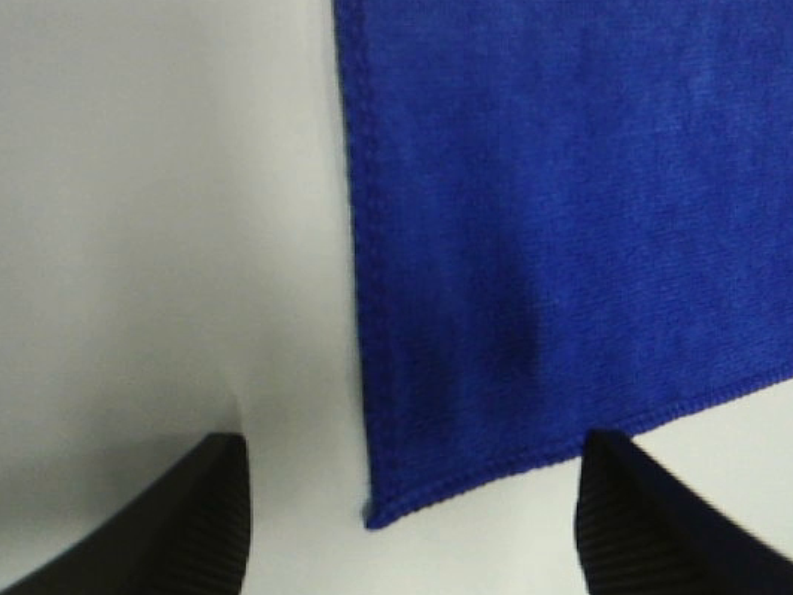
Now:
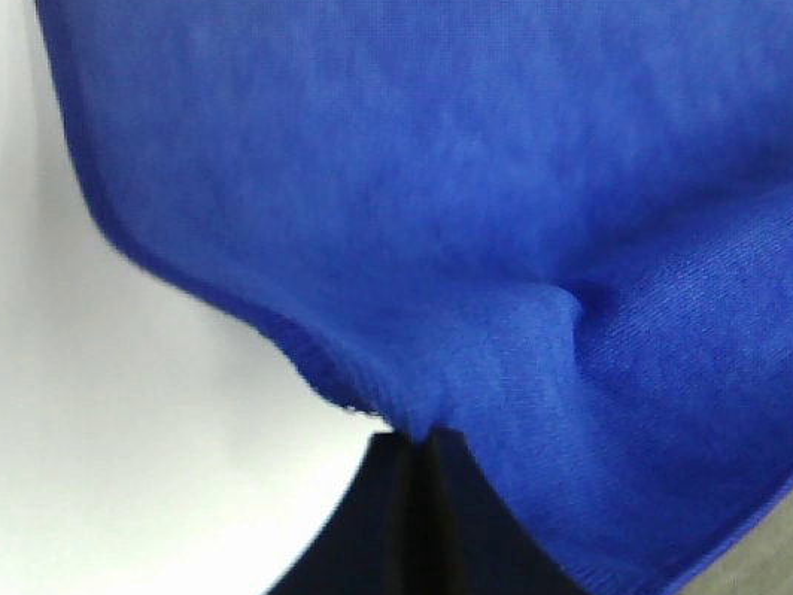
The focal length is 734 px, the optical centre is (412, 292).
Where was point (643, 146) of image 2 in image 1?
out of view
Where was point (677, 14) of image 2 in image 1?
out of view
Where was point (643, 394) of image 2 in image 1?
out of view
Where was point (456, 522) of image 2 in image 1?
on the gripper
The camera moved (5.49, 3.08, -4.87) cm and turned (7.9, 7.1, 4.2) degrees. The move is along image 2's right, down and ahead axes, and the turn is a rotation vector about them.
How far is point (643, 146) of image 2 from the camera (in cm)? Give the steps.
In image 1: out of view, so can't triangulate
Depth by eye ≈ 28.7 cm
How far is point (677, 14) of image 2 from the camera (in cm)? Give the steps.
In image 1: out of view, so can't triangulate
Depth by eye ≈ 29.6 cm
